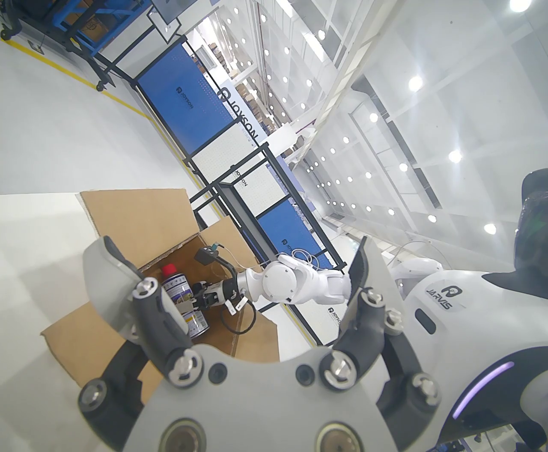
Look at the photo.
(1) Which is nearer to the camera, would you say: the surface at <316, 68> or the surface at <322, 310>?
Solution: The surface at <322, 310>
(2) From where this photo was taken, how far away is the surface at <174, 86>?
Solution: 9.8 ft
(3) In this picture, how far from the camera is the surface at <246, 93>?
Solution: 18.4 ft
(4) Depth reading at the surface at <444, 258>?
Solution: 16.3 ft
(5) Can you tell how far the surface at <383, 20> is from the camera?
Solution: 11.6 ft
